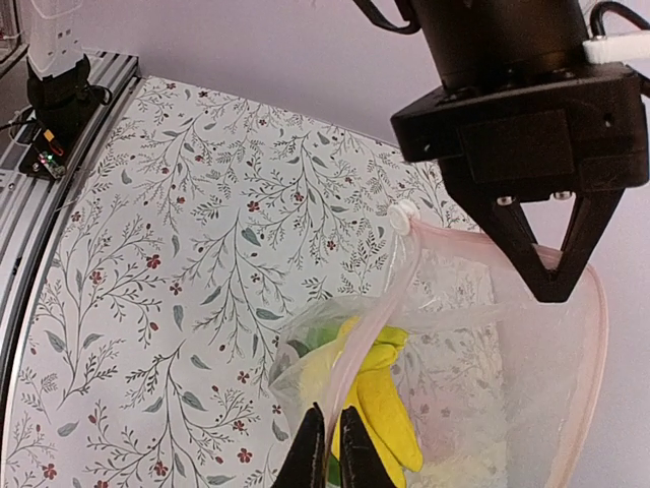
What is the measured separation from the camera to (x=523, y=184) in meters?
0.09

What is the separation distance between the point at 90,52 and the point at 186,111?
279mm

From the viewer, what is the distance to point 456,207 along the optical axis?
0.68 meters

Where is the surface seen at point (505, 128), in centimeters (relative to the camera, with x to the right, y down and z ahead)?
(4.1, -2.6, 7.0)

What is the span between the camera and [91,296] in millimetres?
341

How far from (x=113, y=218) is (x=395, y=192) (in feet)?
1.53

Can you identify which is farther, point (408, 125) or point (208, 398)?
point (208, 398)

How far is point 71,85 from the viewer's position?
33.3 cm

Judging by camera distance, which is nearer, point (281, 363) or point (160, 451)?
point (160, 451)

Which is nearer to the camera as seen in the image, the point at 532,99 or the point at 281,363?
the point at 532,99

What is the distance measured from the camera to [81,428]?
0.885 ft

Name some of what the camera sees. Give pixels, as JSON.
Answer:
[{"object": "zipper strip", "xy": [376, 324]}, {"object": "bananas", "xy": [386, 408]}]

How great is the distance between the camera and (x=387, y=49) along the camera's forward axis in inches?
21.84

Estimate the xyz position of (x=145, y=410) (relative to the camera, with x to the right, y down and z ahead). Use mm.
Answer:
(-197, 183, 311)

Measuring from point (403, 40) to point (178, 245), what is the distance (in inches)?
19.81

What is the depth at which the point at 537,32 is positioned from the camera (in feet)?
0.23

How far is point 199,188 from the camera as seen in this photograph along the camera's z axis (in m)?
0.47

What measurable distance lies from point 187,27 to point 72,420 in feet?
2.05
